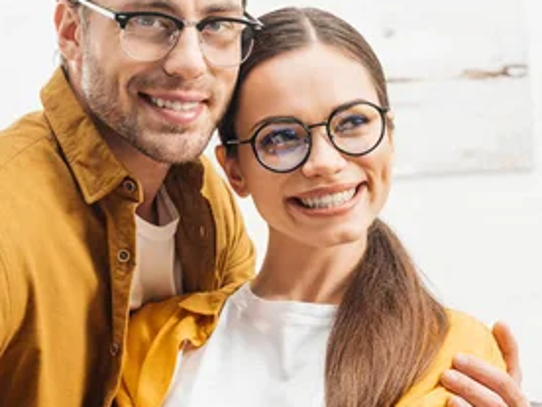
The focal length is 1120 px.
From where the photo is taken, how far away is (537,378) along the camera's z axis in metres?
3.68

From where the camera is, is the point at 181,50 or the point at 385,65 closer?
the point at 181,50

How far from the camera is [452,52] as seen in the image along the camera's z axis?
3.72 m

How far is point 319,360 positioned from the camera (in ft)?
4.67

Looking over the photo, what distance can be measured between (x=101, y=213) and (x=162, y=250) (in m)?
0.17

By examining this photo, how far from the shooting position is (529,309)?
370 cm

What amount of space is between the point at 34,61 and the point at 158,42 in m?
2.42

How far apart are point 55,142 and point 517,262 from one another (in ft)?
8.13

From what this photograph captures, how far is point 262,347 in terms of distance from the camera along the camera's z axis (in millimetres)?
1473

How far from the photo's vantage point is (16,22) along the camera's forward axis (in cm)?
381

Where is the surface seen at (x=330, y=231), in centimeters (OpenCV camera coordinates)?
(8, 4, 142)

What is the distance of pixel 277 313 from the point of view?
4.86 ft

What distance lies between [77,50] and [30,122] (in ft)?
0.40

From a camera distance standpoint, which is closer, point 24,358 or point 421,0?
point 24,358

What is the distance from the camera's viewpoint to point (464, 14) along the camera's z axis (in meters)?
3.73

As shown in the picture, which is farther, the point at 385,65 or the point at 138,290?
the point at 385,65

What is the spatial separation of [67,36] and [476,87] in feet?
7.67

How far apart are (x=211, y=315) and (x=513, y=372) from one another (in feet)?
1.37

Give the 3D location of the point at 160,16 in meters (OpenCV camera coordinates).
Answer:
(-0.14, -0.24, 1.47)

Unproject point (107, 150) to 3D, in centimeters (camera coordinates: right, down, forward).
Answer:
(-22, -7, 149)

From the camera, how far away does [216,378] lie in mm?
1436
